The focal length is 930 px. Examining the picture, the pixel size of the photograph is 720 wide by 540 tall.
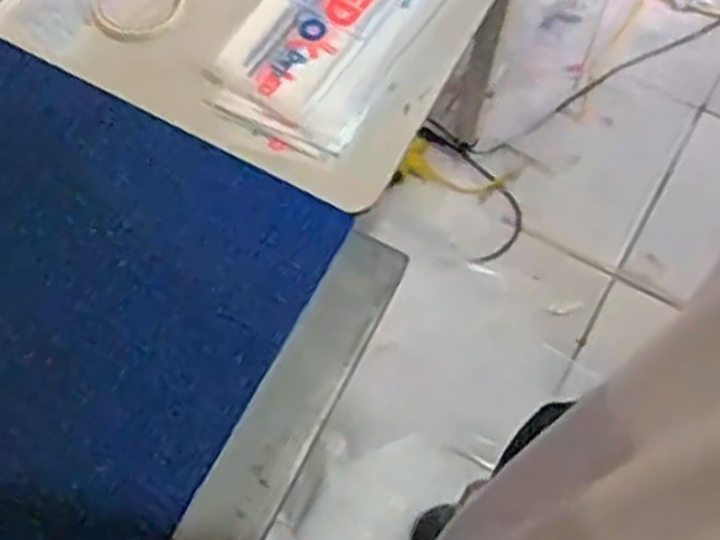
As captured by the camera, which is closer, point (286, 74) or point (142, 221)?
point (142, 221)

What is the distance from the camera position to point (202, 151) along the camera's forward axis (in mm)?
720

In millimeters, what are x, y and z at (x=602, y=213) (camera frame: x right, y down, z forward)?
(422, -104, 1686)

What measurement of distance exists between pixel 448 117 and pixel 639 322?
1.556ft

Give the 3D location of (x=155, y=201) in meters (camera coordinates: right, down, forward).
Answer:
(-0.164, -0.055, 0.724)

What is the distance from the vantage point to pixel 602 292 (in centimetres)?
164.5

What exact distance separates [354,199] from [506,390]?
0.808 meters

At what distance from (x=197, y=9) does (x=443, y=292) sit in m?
0.791

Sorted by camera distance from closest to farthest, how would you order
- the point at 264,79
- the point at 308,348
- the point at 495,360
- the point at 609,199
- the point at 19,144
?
the point at 308,348 → the point at 19,144 → the point at 264,79 → the point at 495,360 → the point at 609,199

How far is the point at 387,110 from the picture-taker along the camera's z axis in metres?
0.823

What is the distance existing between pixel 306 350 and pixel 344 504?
2.840 ft

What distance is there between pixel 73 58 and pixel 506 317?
3.016 feet

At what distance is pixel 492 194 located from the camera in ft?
5.566

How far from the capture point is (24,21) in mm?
852

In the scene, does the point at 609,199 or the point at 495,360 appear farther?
the point at 609,199

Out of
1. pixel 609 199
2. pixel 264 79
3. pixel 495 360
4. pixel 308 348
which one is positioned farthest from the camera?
pixel 609 199

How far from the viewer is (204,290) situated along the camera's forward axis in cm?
73.4

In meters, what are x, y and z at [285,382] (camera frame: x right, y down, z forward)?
(-0.049, 0.071, 0.599)

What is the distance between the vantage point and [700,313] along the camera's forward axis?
292 mm

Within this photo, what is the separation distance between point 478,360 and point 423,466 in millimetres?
191

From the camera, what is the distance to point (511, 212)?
5.509ft

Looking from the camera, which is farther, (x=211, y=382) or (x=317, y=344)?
(x=211, y=382)

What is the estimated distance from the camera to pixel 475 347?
60.72 inches
